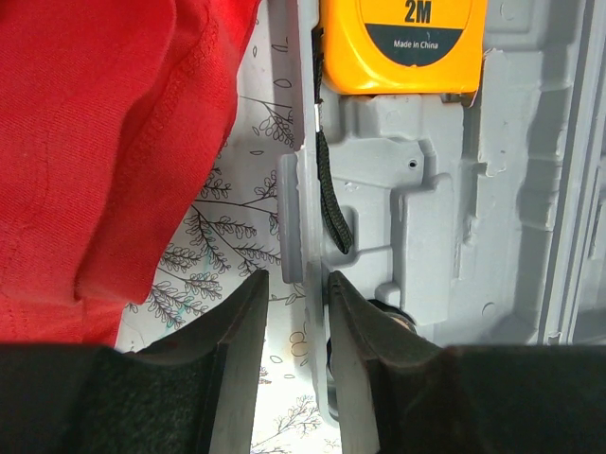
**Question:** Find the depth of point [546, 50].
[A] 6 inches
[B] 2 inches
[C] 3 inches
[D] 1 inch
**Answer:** A

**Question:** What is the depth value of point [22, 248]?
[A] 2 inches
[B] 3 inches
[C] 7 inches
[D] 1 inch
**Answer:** B

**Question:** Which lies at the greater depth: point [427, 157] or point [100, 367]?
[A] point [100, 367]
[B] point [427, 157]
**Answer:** B

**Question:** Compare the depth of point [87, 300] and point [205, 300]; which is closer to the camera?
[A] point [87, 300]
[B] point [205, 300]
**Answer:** A

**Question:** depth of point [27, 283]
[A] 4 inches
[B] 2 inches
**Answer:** A

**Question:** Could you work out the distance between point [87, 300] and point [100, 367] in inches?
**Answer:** 4 inches

